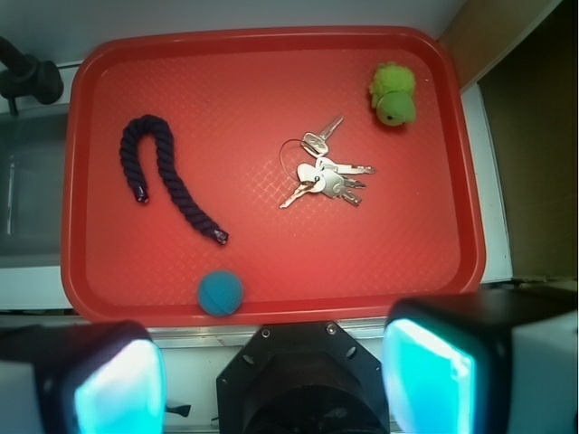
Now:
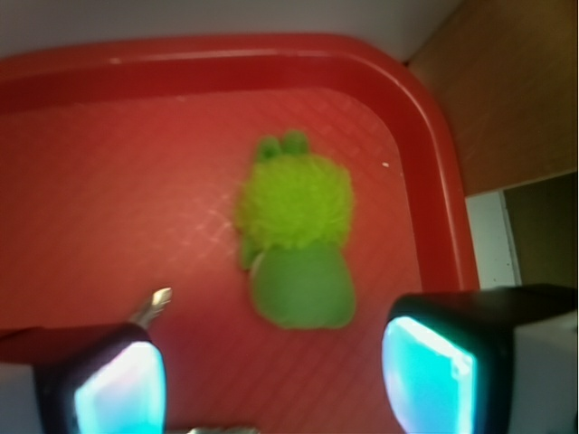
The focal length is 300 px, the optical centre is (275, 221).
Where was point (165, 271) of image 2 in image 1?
[342, 117]
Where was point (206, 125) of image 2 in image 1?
[360, 59]
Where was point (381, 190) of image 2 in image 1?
[439, 94]
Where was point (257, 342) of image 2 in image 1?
[381, 151]
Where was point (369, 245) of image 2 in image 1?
[433, 117]
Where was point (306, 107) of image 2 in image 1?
[405, 55]
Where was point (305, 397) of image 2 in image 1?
[402, 177]
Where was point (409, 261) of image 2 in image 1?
[452, 126]
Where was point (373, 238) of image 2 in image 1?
[435, 114]
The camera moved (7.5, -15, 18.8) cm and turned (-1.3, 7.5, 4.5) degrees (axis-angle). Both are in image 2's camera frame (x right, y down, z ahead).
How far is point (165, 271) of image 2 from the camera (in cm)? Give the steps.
Match in image 1: (342, 117)
Lens distortion: small
Corrected for the turn = (342, 117) rotated by (1.3, -7.5, -4.5) degrees = (294, 108)
Parallax in y = 108 - 271 = -163 px
Pixels from centre = 108 - 221 = -113 px
Depth = (focal length * move down - pixels from centre * move ahead) / parallax = (300 * (-15) - (-113) * 18.8) / (-163) = (-4500 - (-2124.4)) / (-163) = -2375.6 / (-163) = 14.6 cm
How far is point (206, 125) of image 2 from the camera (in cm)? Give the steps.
Match in image 1: (360, 59)
Lens distortion: small
Corrected for the turn = (360, 59) rotated by (1.3, -7.5, -4.5) degrees = (307, 50)
Parallax in x = 307 - 206 = 101 px
Pixels from centre = 307 - 275 = 32 px
Depth = (focal length * move right - pixels from centre * move ahead) / parallax = (300 * 7.5 - 32 * 18.8) / 101 = (2250 - 601.6) / 101 = 1648.4 / 101 = 16.3 cm
